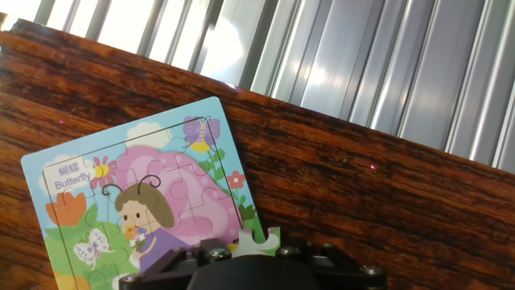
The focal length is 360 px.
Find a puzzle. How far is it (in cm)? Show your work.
Pixel: (138, 188)
Opposite edges: (43, 235), (243, 174)
Size in pixels = sqrt((243 - 43)^2 + (235 - 174)^2) = 209 px
Actual size ≈ 14.5 cm
Depth = focal length * actual size / size in pixels = 360 * 14.5 / 209 = 25.0 cm
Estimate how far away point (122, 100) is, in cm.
26.5
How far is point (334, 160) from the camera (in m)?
0.269
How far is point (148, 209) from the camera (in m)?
0.255
